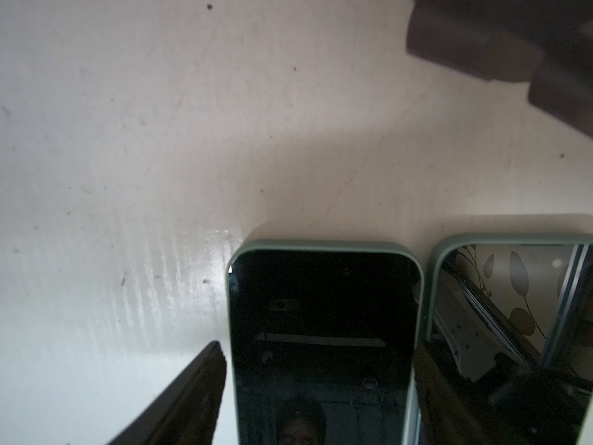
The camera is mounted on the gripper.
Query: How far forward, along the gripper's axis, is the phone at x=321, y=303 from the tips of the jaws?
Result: 0.3 inches
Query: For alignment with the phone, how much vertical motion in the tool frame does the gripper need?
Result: 0.6 inches up
